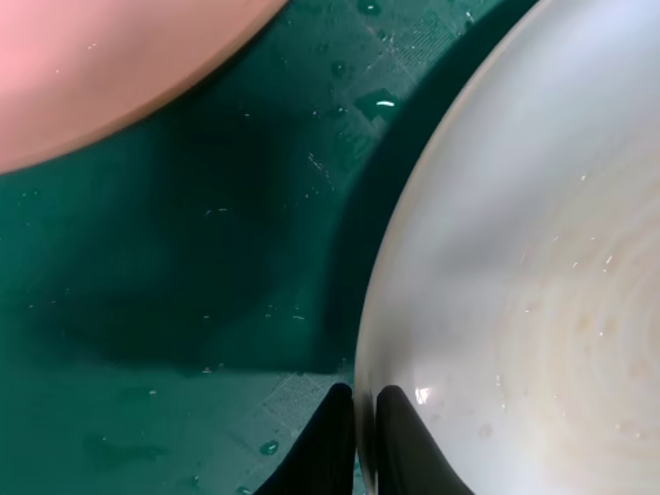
- Camera-to-spot at pixel [310, 260] range?
- Around 3.9 inches
- the depth at the spot at pixel [380, 61]?
- Around 3.5 inches
- How far is the spot at pixel [349, 259] to the spot at pixel [6, 114]?
- Around 2.7 inches
